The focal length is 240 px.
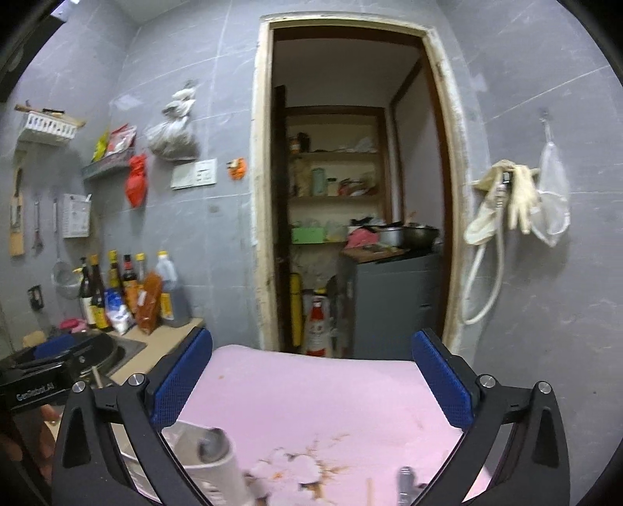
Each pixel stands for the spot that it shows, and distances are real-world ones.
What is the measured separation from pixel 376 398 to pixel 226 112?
0.918m

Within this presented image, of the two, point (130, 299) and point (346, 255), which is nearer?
point (130, 299)

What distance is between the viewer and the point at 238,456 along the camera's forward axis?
0.252m

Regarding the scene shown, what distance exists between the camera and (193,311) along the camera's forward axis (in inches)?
30.90

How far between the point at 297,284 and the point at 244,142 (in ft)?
4.027

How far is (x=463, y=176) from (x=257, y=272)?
796 millimetres

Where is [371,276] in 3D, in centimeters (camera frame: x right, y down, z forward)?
(29.6, 7.9, 111.6)

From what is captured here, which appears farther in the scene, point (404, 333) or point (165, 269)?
point (404, 333)

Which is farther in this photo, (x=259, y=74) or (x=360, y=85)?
(x=360, y=85)

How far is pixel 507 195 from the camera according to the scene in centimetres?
51.4

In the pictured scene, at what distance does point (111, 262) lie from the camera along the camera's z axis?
2.309ft

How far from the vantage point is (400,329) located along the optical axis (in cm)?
117.3

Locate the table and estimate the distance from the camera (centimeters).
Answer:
(312,389), 41.9 centimeters

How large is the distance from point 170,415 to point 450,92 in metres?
1.083

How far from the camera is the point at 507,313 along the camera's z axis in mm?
598

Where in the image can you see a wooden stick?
[369,491]

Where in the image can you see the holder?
(210, 463)

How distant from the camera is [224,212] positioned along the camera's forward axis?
2.403ft

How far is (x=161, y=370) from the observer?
0.228 feet

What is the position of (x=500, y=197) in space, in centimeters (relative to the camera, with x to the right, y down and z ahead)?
(57.5, -18.8, 53.3)
